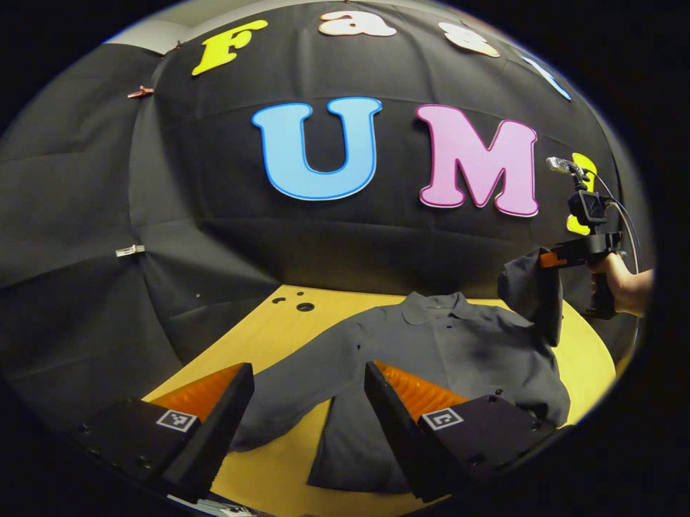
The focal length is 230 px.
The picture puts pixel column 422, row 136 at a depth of 47 cm.
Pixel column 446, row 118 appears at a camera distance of 43 cm.
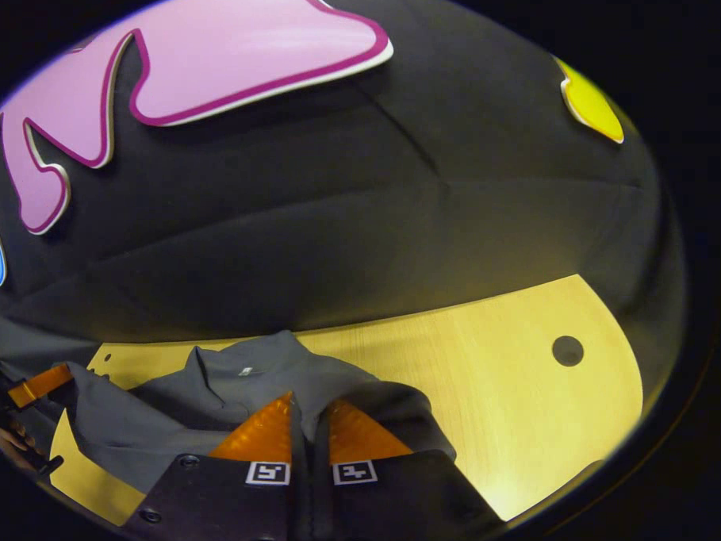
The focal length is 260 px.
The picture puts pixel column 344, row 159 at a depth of 15 cm.
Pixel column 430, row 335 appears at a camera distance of 33 cm.
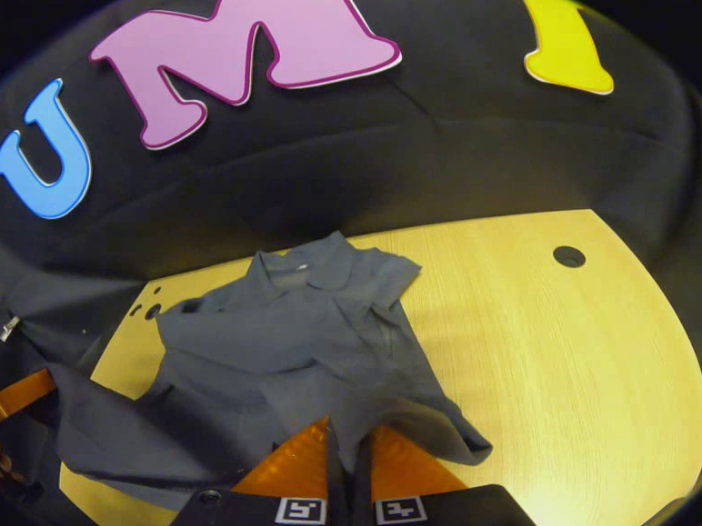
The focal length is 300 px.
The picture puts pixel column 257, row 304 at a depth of 47 cm.
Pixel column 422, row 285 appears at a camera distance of 42 cm.
